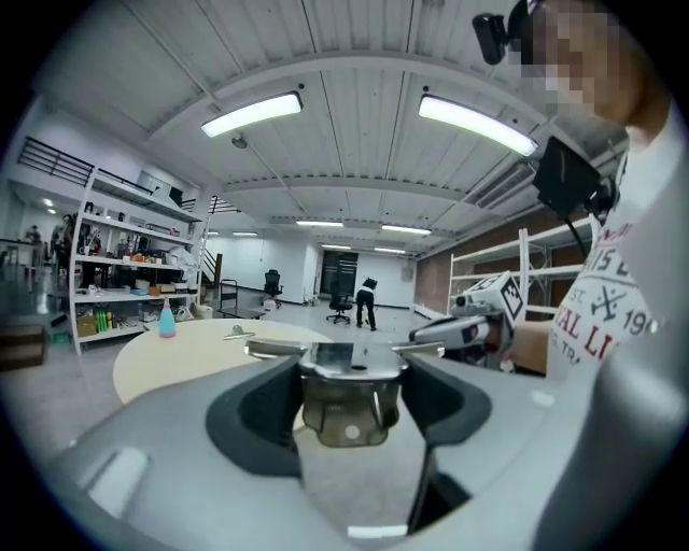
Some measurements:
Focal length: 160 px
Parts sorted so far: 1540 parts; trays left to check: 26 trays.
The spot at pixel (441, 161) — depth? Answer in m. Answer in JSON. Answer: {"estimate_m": 1.80}
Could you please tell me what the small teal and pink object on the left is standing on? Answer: It is standing on a pale tabletop with a curved edge.
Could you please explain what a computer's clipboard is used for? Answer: A clipboard temporarily holds copied or cut data so that it can be pasted elsewhere.
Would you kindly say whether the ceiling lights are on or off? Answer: The ceiling lights are on.
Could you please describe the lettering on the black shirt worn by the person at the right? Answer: The shirt is actually white rather than black, and its lettering is red and dark.
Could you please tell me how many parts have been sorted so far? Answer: So far, 1540 parts have been sorted.
